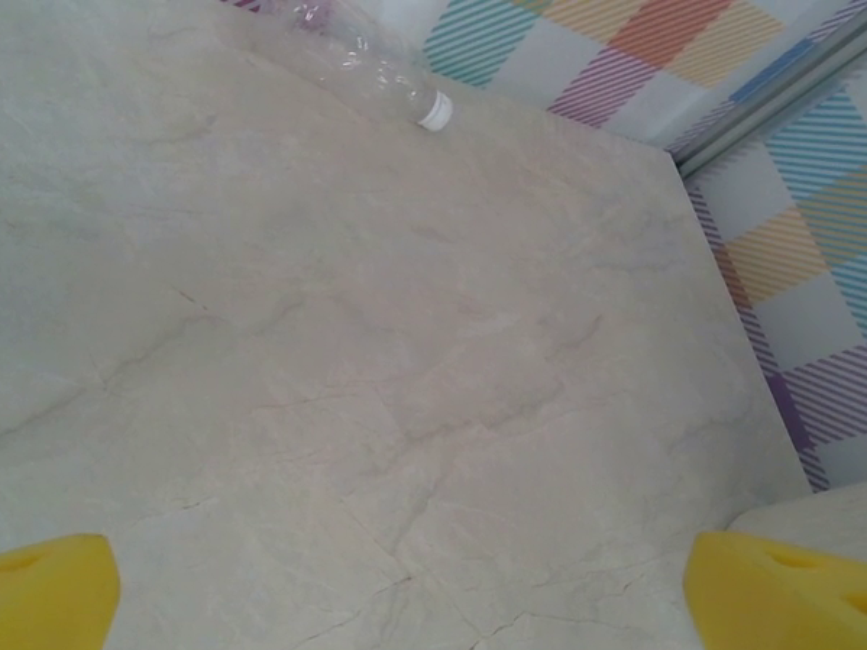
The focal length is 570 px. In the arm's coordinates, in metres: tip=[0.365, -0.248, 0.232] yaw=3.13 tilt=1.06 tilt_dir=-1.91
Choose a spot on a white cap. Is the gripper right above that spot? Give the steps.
White cap: pixel (434, 122)
Going straight down, the gripper lands at: (159, 631)
Error right in the picture ≈ 0.138 m
Error up in the picture ≈ 0.381 m
Picture right, in the arm's axes = (cos(yaw), sin(yaw)) = (cos(3.13), sin(3.13)) = (-1.000, 0.012)
Picture up, in the arm's axes = (-sin(yaw), cos(yaw)) = (-0.012, -1.000)
Move = error right × picture right + error up × picture up = 0.138 × (-1.000, 0.012) + 0.381 × (-0.012, -1.000) = (-0.143, -0.379) m
Target = tip + move = (0.365, -0.248) + (-0.143, -0.379) = (0.222, -0.627) m
Distance to move = √((-0.143)² + (-0.379)²) = 0.405 m
Lined up (within 0.02 m)? 0.405 ≥ 0.02, so no
